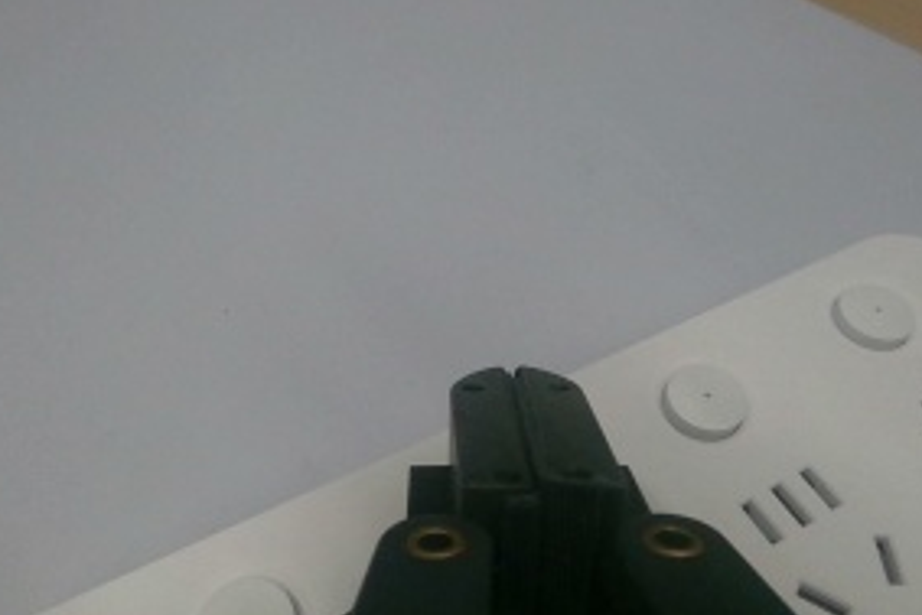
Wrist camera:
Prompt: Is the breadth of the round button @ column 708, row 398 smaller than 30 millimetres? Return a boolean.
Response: True

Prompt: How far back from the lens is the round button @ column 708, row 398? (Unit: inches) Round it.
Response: 5 inches

